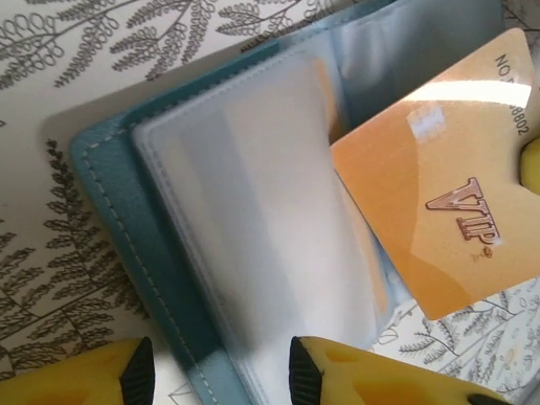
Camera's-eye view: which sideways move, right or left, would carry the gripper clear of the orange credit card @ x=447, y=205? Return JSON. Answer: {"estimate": "left"}
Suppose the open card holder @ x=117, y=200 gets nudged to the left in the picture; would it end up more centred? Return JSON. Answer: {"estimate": "no"}
